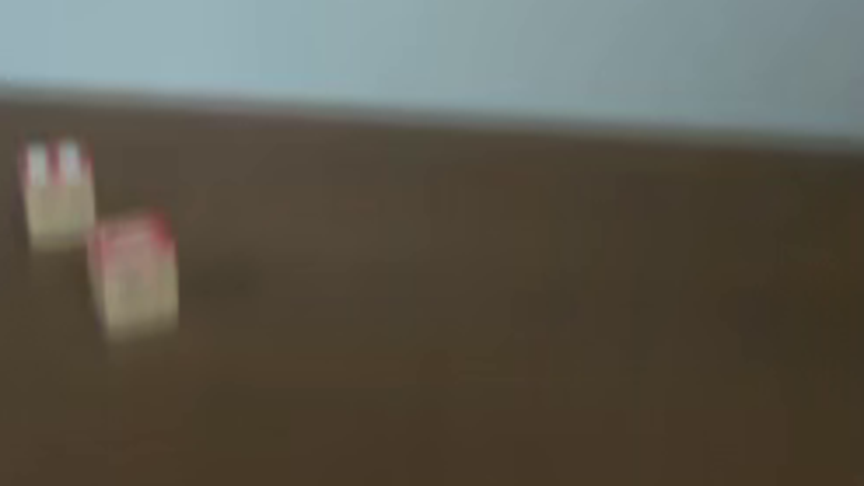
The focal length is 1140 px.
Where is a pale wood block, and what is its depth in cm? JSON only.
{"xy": [54, 166], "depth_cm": 51.5}
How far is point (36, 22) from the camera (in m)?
0.651
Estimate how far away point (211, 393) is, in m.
0.420
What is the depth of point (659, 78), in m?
0.613
